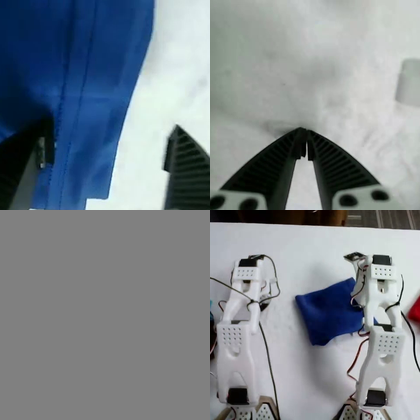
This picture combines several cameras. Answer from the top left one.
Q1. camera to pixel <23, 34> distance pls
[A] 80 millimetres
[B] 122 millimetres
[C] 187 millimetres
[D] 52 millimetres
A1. B

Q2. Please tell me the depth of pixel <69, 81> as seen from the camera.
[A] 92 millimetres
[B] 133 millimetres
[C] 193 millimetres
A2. B

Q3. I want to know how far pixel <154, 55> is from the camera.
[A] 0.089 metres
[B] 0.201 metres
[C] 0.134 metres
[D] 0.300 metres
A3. C

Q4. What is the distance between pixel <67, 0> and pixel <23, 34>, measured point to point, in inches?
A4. 0.9 inches

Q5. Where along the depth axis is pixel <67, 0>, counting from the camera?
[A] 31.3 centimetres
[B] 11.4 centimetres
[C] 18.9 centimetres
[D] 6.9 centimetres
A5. B

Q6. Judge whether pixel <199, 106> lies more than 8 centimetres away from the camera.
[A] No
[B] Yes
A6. B

